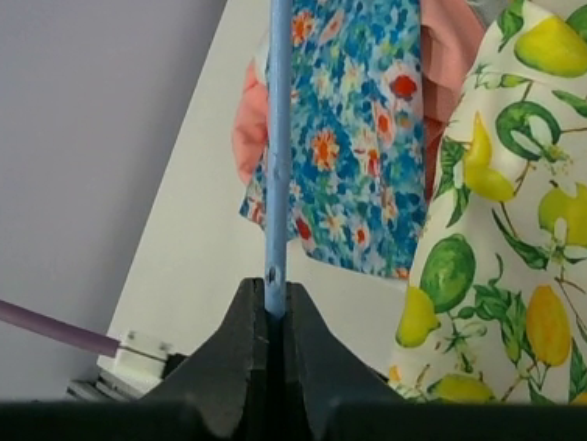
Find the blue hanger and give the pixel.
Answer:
[277, 66]

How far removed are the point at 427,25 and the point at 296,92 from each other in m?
0.15

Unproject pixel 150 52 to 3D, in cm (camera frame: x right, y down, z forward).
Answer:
(-23.3, -27.3, 98.0)

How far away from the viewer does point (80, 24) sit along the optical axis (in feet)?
2.90

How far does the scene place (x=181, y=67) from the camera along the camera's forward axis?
3.382ft

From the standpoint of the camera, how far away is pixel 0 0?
0.79m

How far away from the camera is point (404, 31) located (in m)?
0.51

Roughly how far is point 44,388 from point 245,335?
0.96 metres

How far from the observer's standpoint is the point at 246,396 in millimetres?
79

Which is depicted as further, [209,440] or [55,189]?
[55,189]

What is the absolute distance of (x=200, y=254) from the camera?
874 mm

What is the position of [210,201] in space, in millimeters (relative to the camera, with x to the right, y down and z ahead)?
(-121, -28, 892)

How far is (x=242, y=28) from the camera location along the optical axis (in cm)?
96.9

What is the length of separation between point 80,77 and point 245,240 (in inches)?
14.03

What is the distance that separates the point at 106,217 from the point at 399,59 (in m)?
0.61

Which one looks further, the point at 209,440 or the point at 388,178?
the point at 388,178

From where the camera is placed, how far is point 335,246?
611 millimetres
